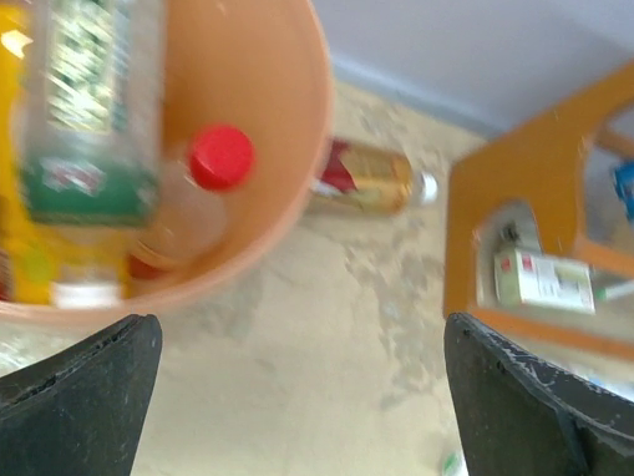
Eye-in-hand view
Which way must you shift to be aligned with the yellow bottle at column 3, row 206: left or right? Left.
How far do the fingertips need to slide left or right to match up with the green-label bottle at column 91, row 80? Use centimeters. Left by 9.6 centimeters.
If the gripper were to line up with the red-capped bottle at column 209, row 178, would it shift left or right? Left.
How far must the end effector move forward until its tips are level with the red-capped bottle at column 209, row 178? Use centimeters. 11.0 centimeters.
